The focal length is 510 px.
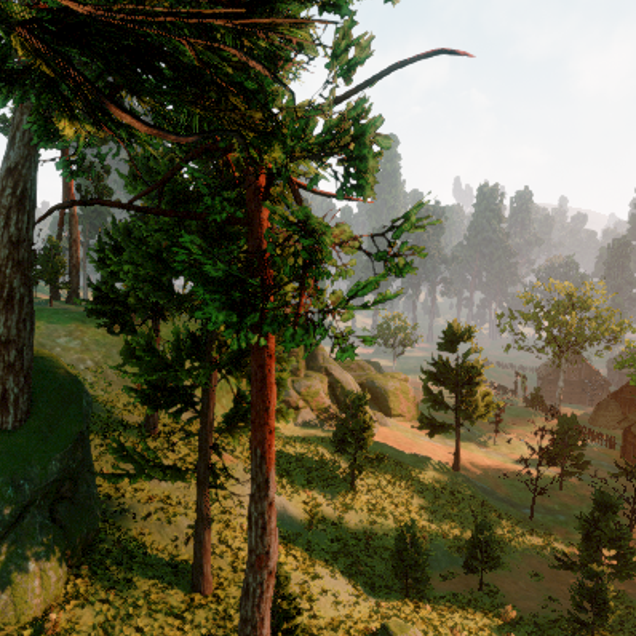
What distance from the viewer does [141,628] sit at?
14739 mm

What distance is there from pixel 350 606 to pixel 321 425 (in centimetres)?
2418

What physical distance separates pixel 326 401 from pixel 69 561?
102ft

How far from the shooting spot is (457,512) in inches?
1344

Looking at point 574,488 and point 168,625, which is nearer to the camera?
point 168,625

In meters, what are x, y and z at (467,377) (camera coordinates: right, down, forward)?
(10.06, 4.35, 37.42)

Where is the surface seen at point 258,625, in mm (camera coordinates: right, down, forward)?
(-1479, 7477, 11808)

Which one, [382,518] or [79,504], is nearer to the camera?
[79,504]

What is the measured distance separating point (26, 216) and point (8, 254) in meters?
1.49

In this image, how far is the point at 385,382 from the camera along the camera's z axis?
54901 mm

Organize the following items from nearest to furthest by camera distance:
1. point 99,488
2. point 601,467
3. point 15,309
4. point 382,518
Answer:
point 15,309
point 99,488
point 382,518
point 601,467

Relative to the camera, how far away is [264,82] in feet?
27.4

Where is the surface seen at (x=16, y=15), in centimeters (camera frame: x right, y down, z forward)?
(-319, -318, 519)

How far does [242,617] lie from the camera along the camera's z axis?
1187cm

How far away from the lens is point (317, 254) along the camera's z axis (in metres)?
7.89

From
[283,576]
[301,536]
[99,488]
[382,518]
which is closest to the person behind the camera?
[283,576]

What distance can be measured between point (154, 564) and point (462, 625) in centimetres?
1306

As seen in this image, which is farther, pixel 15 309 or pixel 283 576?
pixel 15 309

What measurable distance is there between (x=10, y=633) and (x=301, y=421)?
31083 millimetres

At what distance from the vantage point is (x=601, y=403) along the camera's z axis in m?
63.3

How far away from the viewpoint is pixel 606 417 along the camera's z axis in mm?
62320

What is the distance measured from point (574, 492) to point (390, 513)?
64.6 feet

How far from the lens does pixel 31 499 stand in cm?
1523
